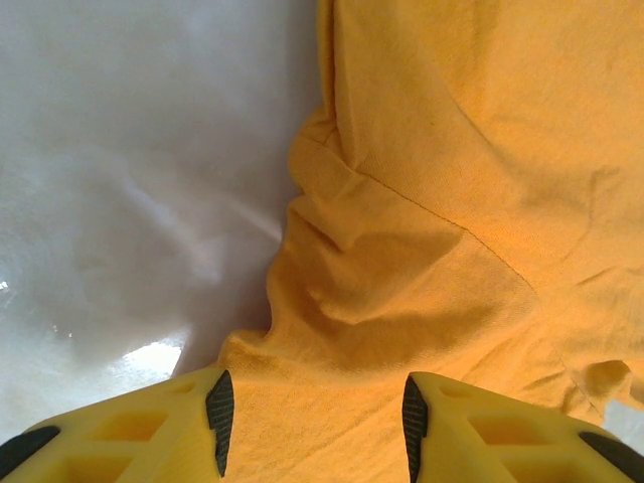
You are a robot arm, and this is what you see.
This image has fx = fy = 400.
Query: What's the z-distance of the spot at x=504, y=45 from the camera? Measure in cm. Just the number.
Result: 12
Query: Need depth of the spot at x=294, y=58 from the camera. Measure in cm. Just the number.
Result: 10
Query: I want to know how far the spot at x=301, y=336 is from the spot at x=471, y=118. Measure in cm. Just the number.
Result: 8
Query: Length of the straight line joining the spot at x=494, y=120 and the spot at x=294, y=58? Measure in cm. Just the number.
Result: 7
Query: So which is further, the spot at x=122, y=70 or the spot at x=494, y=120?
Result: spot at x=494, y=120
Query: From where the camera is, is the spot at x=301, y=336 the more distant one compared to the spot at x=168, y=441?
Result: Yep.
